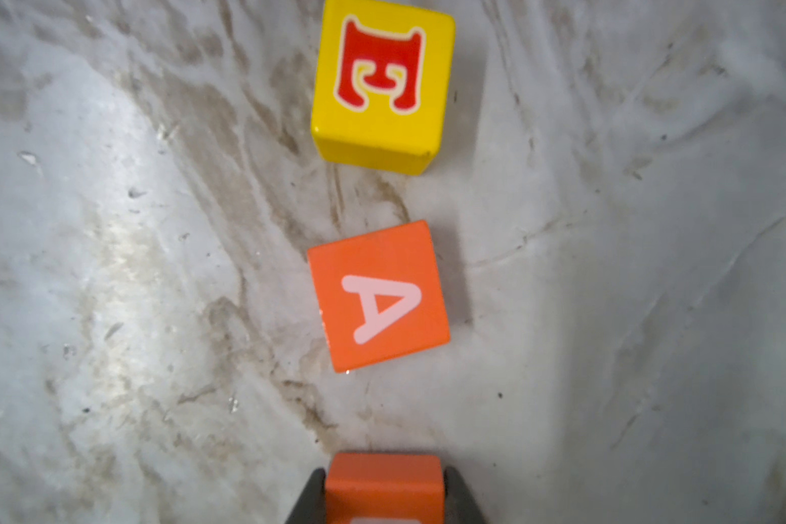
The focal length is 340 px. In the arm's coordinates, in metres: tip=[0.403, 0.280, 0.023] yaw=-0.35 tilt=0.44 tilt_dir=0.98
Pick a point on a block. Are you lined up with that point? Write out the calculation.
Block: at (387, 44)
Going straight down, the gripper lands at: (387, 486)
Offset right in the picture ≈ -0.003 m
Offset up in the picture ≈ 0.101 m
Picture right, in the arm's axes = (cos(yaw), sin(yaw)) = (cos(-0.35), sin(-0.35)) = (0.939, -0.343)
Picture up, in the arm's axes = (-sin(yaw), cos(yaw)) = (0.343, 0.939)
Move = offset right × picture right + offset up × picture up = -0.003 × (0.939, -0.343) + 0.101 × (0.343, 0.939) = (0.032, 0.096) m
New position = tip + move = (0.403, 0.280) + (0.032, 0.096) = (0.435, 0.376) m
Length of the move = √(0.032² + 0.096²) = 0.101 m
Lined up (within 0.02 m)? 0.101 ≥ 0.02, so no
